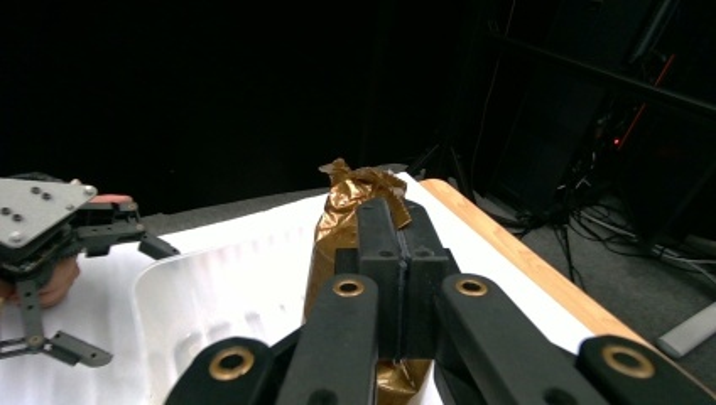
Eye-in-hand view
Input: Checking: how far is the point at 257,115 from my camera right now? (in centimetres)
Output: 120.1 cm
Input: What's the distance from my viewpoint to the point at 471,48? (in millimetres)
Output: 1246 mm
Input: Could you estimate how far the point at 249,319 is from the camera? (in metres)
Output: 0.354 m
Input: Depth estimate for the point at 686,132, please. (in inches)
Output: 54.2 in
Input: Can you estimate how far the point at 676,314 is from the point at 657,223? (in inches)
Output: 13.2 in
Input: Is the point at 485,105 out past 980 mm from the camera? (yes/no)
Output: yes
